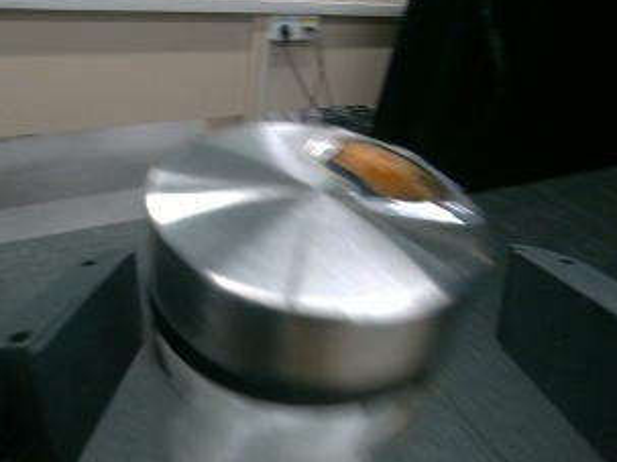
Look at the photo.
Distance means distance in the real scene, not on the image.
Straight-line distance, the point at column 60, row 19 to the point at column 493, row 446: 1.40m.
From the viewpoint of this photo, the point at column 412, row 86 is 1.39m away.
Comparing the point at column 506, row 377 and the point at column 133, row 143, the more distant object is the point at column 133, row 143.
Along the camera's viewing axis, the point at column 493, row 446 is 0.43m out.
